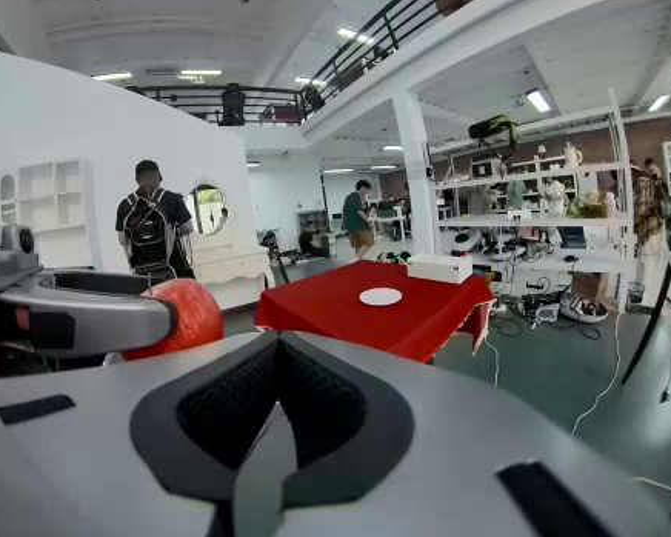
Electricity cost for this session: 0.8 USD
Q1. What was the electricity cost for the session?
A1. The electricity cost for the session was 0.8 USD.

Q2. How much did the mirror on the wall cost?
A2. I can't tell from the photo.

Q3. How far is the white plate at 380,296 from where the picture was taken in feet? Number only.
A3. 3

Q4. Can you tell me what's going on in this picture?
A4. Robotic grippers, one of them holding a round red object, are in the foreground of a large white workshop with a cloth-covered table, cluttered shelves and several people in the background.

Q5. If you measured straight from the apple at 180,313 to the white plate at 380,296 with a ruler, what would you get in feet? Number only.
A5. 3

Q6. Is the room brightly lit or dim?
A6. The room is fairly bright, with daylight and lit ceiling lamps.

